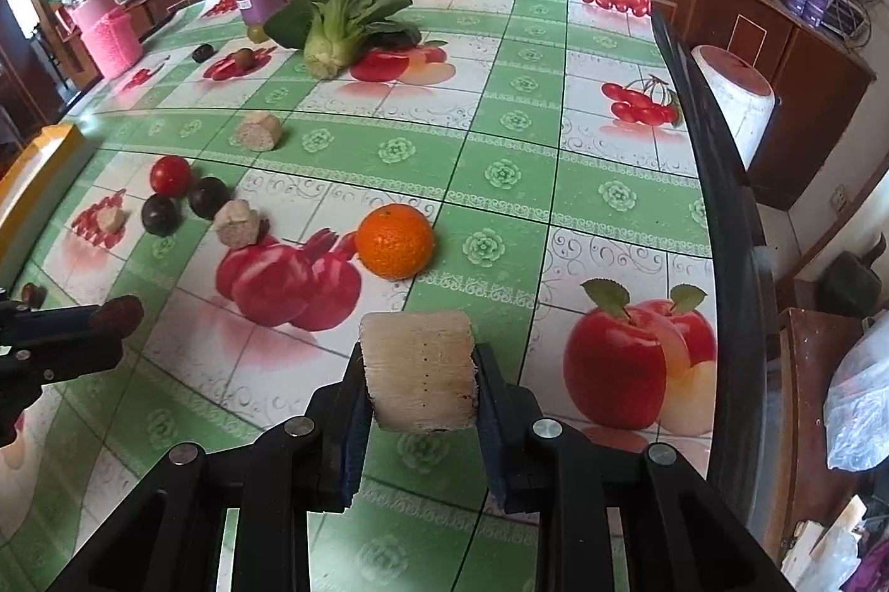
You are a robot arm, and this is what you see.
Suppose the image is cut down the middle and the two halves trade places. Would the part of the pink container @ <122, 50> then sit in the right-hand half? yes
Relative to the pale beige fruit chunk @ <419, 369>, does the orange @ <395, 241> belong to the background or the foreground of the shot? the background
